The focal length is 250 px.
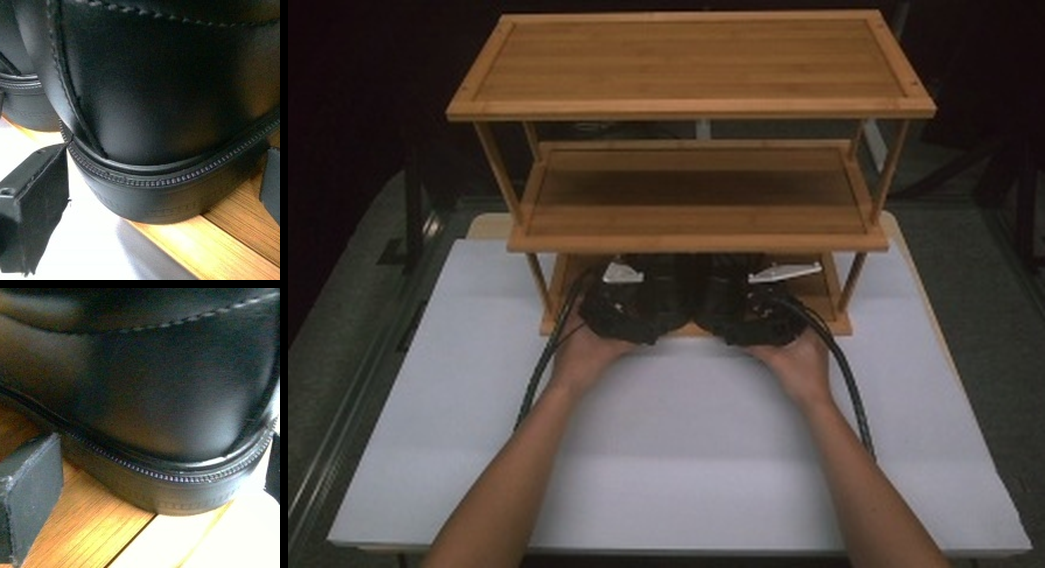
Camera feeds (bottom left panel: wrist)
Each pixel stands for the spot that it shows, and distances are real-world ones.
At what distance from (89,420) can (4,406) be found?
0.254ft

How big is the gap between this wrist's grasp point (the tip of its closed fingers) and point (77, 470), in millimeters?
42

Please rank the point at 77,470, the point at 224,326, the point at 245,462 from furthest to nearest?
1. the point at 77,470
2. the point at 245,462
3. the point at 224,326

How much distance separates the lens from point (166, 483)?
3.57 inches

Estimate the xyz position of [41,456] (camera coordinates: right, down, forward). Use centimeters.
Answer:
(-3.0, 0.9, 7.7)

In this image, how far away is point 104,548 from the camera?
0.10 metres

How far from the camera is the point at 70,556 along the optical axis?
10.2 cm

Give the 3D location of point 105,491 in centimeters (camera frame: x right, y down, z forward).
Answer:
(-1.6, 2.9, 11.8)

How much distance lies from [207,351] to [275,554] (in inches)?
3.73

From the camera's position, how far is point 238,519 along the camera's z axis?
0.11m

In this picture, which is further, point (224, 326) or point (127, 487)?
point (127, 487)

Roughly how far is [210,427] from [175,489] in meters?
0.03

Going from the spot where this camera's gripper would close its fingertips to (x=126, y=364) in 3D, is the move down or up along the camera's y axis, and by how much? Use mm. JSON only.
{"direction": "up", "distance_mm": 25}

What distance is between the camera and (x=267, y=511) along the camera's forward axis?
11.5 centimetres

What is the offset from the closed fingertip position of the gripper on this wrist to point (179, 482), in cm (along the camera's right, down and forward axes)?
(0.3, 1.2, -2.4)

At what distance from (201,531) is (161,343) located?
84mm

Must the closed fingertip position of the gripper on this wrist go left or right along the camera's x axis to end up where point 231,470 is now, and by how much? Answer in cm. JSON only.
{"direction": "right", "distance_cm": 2.3}

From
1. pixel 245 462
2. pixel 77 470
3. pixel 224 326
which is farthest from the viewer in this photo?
pixel 77 470

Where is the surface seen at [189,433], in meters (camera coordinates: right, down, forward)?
(0.015, 0.002, 0.079)

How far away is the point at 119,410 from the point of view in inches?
3.17

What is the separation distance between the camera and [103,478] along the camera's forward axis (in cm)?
11.0

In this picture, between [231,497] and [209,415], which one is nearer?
[209,415]

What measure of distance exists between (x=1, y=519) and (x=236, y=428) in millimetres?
72

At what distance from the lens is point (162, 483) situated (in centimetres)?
9.1

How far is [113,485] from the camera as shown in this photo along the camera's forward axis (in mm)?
108

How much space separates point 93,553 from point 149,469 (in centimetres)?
4.4
